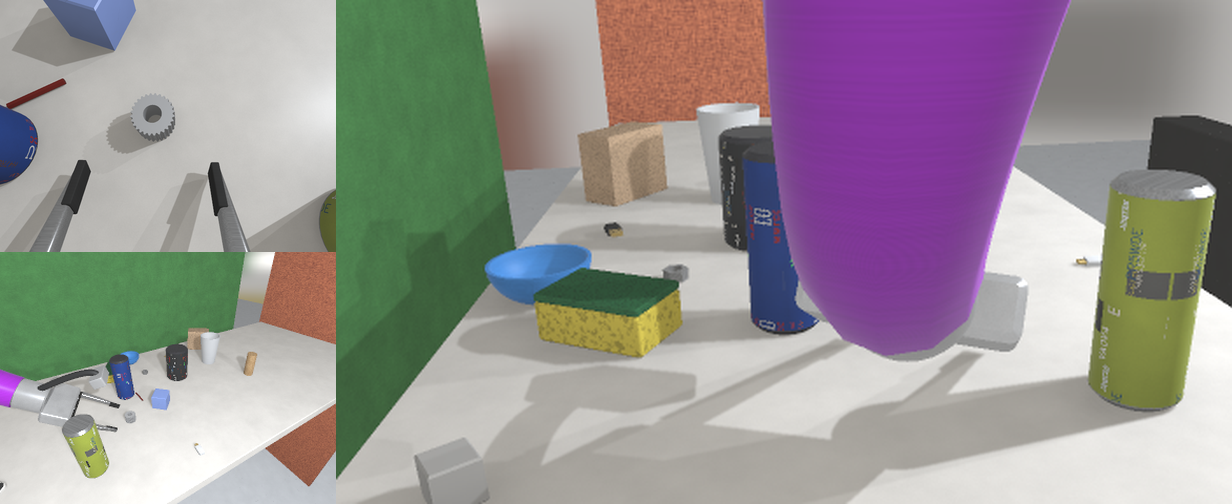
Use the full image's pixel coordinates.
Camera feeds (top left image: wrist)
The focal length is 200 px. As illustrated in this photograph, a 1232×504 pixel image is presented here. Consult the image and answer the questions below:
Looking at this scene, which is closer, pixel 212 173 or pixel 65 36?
pixel 212 173

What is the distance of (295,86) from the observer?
0.492 ft

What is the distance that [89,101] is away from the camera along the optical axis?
0.156 meters

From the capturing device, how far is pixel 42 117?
155 millimetres

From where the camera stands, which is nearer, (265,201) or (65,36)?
(265,201)

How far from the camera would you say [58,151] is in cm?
14.7

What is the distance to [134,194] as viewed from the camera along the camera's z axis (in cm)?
13.7

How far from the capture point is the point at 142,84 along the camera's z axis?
6.20 inches

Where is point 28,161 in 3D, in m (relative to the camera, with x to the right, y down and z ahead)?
(-0.095, 0.024, 0.139)

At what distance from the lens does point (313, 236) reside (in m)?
0.125

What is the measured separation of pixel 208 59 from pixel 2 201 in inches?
7.10

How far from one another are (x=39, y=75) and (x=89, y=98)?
48mm

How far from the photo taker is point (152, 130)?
126 mm

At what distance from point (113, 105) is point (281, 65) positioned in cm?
13.2

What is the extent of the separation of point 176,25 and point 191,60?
3.5 cm

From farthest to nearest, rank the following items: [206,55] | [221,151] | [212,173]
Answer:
[206,55], [221,151], [212,173]

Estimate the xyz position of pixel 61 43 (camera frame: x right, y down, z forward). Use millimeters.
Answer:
(-89, -69, 171)

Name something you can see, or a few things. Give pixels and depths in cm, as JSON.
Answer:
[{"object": "gear", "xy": [150, 110], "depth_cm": 13.9}, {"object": "cube", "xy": [94, 19], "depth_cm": 13.5}]
